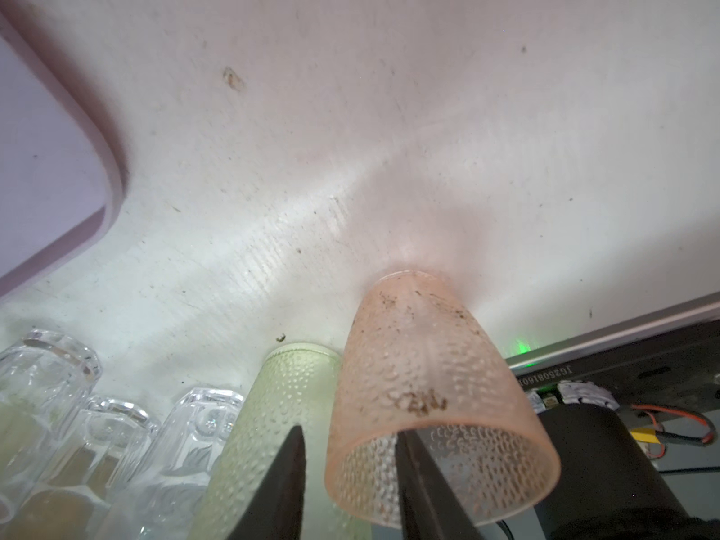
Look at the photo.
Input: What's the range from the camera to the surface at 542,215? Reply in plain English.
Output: Maybe 14 centimeters.
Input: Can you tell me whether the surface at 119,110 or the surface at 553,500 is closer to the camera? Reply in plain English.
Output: The surface at 119,110, by the look of it.
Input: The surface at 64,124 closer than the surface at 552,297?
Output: yes
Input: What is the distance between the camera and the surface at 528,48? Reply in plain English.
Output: It's 10 centimeters away.
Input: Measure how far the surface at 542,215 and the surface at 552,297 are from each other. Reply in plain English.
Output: Approximately 5 centimeters.
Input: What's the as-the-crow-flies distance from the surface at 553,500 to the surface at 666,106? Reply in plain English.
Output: Around 16 centimeters.
